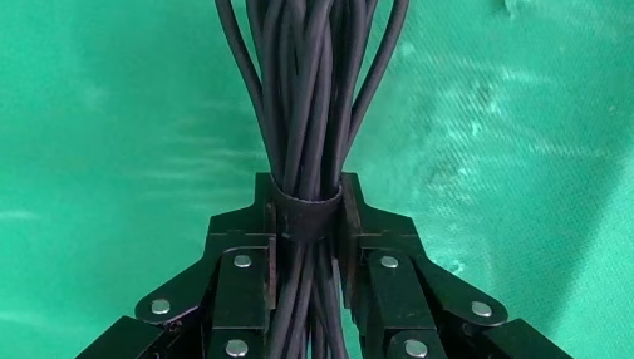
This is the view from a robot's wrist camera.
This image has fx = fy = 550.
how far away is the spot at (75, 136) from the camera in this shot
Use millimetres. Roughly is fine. 190 millimetres.
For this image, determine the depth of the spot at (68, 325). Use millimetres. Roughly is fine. 206 millimetres.
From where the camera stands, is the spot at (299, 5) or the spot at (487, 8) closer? The spot at (299, 5).
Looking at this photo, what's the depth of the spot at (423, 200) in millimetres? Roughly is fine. 204 millimetres.
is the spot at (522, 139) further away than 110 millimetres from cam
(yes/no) Yes.
